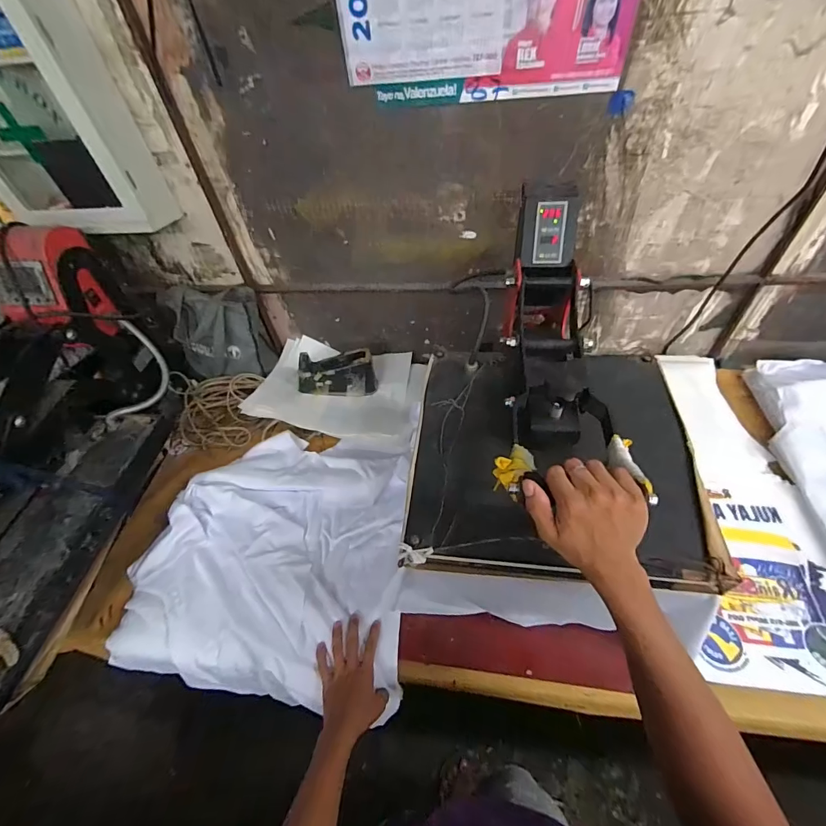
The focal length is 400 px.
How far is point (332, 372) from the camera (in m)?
1.027
